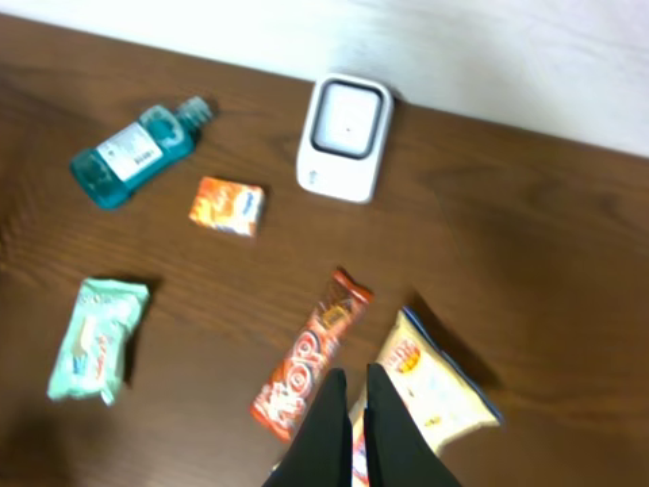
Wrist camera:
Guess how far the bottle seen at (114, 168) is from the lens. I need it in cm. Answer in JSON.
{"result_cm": 51.1}
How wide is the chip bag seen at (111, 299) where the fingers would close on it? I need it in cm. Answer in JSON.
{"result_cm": 6.5}
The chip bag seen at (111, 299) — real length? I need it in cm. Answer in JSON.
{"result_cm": 12.2}
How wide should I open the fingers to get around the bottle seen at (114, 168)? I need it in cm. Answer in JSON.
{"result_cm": 6.6}
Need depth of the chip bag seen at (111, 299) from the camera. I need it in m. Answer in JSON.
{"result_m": 0.463}
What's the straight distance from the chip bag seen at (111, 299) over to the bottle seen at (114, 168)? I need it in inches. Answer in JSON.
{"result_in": 6.2}
